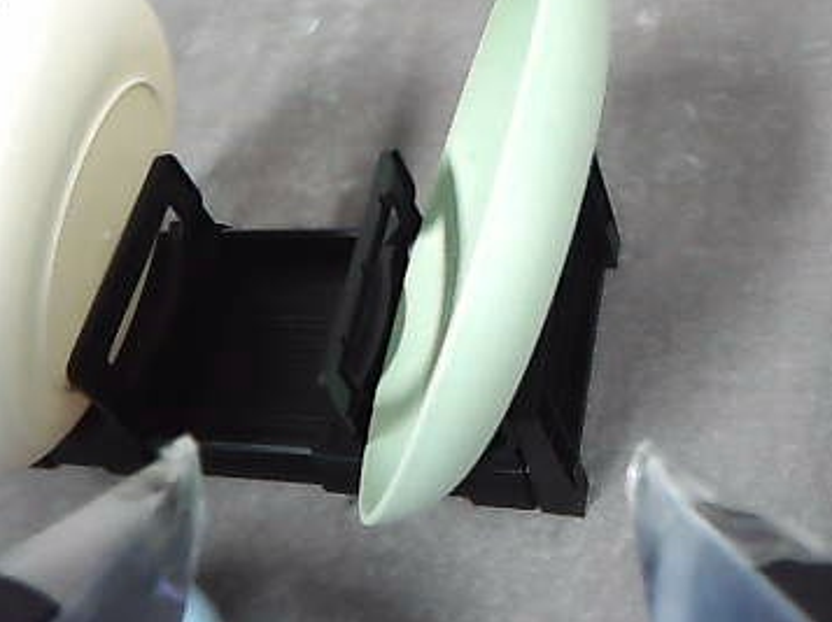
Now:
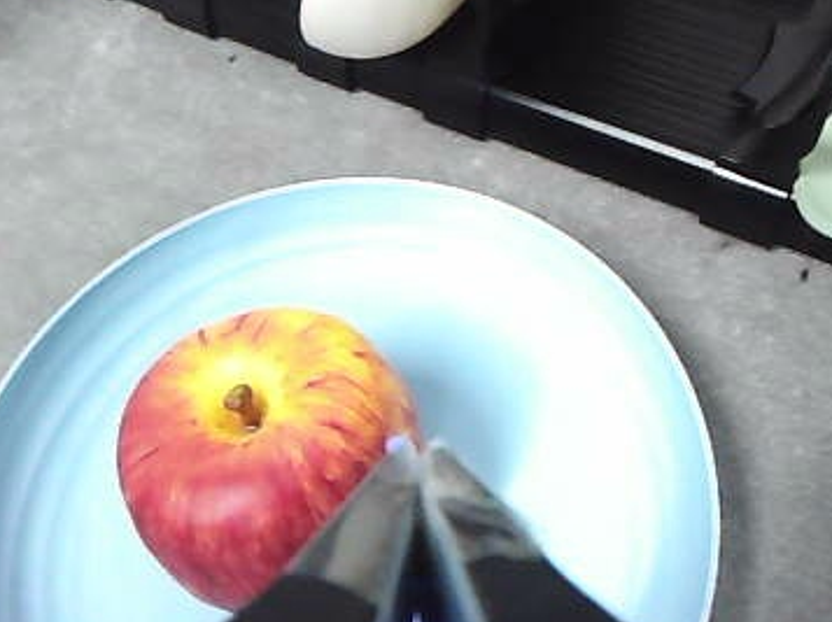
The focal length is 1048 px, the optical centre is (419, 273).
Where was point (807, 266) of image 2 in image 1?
hidden
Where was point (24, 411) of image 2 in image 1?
out of view
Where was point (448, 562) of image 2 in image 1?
on the gripper
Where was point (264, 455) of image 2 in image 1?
out of view
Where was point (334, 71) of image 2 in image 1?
hidden
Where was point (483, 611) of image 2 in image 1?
on the gripper
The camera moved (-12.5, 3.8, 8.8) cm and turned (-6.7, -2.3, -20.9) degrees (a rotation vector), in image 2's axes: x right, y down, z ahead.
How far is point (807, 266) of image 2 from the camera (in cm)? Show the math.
Match in image 1: hidden, so can't triangulate
Estimated depth ≈ 31.4 cm
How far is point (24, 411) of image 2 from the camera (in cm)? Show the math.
Match in image 1: out of view, so can't triangulate
Estimated depth ≈ 29.8 cm
